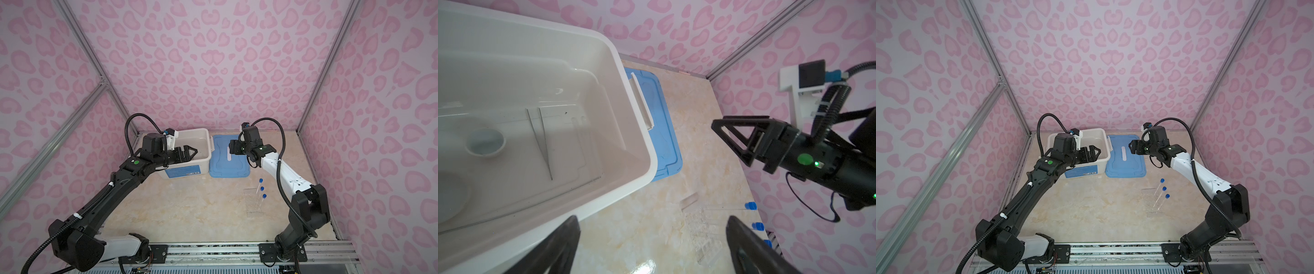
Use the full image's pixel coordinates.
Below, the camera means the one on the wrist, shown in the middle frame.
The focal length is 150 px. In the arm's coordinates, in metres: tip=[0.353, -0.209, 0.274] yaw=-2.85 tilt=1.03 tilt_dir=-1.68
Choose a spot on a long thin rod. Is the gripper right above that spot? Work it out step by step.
Long thin rod: at (553, 198)
Where the gripper would land: (575, 219)
Gap right in the image ≈ -0.045 m
Gap up in the image ≈ 0.034 m
Image right, in the arm's axes = (cos(yaw), sin(yaw)) = (cos(-2.85), sin(-2.85)) = (-0.958, -0.287)
Image up, in the arm's axes = (-sin(yaw), cos(yaw)) = (0.287, -0.958)
Move = gap right · image right + gap up · image up = -0.045 · (-0.958, -0.287) + 0.034 · (0.287, -0.958) = (0.053, -0.020) m
Goal = tip + move = (0.353, -0.209) + (0.053, -0.020) = (0.406, -0.229) m
Length of the move = √(0.053² + (-0.020)²) = 0.057 m
Lined up (within 0.02 m)? 0.057 ≥ 0.02, so no
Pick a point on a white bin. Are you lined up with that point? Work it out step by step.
White bin: at (632, 113)
Where the gripper would land: (575, 219)
Gap right in the image ≈ 0.027 m
Gap up in the image ≈ 0.137 m
Image right, in the arm's axes = (cos(yaw), sin(yaw)) = (cos(-2.85), sin(-2.85)) = (-0.958, -0.287)
Image up, in the arm's axes = (-sin(yaw), cos(yaw)) = (0.287, -0.958)
Move = gap right · image right + gap up · image up = 0.027 · (-0.958, -0.287) + 0.137 · (0.287, -0.958) = (0.013, -0.139) m
Goal = tip + move = (0.353, -0.209) + (0.013, -0.139) = (0.366, -0.348) m
Length of the move = √(0.013² + (-0.139)²) = 0.140 m
Lined up (within 0.02 m)? 0.140 ≥ 0.02, so no
